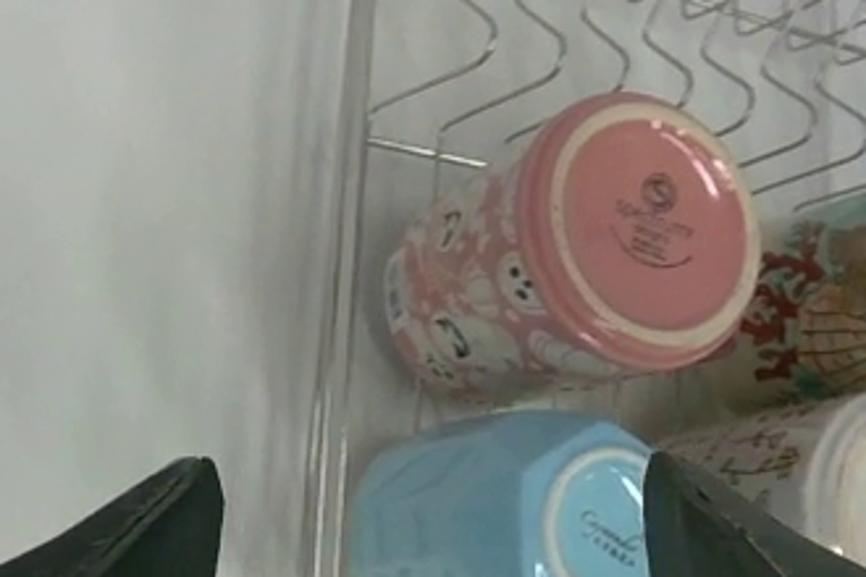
Toward the blue cup at (494, 533), the pink cup at (599, 258) must move in the image in this vertical direction: down.
The gripper backs away from the pink cup at (599, 258) by moving to the left.
The gripper backs away from the blue cup at (494, 533) by moving to the left.
